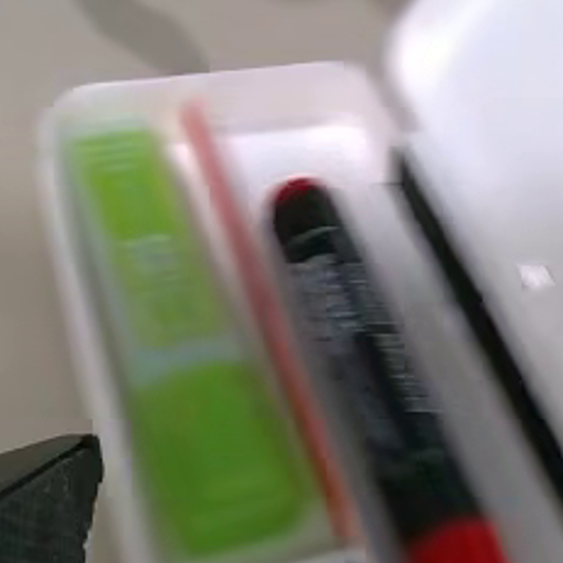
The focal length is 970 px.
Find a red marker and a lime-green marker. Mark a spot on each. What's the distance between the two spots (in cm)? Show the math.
Red marker: pixel (454, 556), depth ≈ 18.5 cm
Lime-green marker: pixel (227, 478), depth ≈ 19.9 cm
Gap across the image ≈ 4.7 cm
Depth gap = 19.9 - 18.5 = 1.4 cm
Straight-line distance = √(gap across the image² + depth gap²) = √(4.7² + 1.4²) = 4.9 cm
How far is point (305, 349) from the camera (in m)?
0.218
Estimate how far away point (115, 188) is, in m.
0.234
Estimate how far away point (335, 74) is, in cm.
26.3
